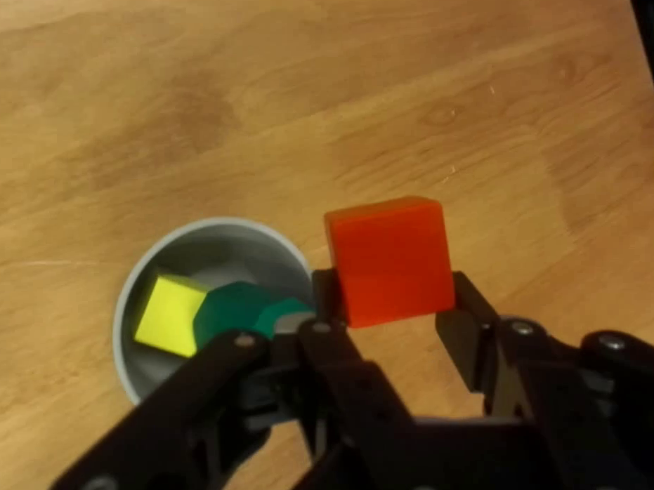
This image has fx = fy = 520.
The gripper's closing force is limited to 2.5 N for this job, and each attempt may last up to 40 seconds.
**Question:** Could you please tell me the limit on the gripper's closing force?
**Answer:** The closing force is limited to 2.5 N.

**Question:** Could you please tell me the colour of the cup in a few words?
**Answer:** It is grey.

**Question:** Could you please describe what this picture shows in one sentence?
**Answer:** A black gripper holds a red block above a wooden surface, next to a cup with a yellow block and something green inside.

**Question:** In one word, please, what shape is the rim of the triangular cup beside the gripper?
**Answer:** Round

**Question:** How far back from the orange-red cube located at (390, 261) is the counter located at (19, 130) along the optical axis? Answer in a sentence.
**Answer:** The depth gap between the orange-red cube located at (390, 261) and the farther counter located at (19, 130) is 67 mm.

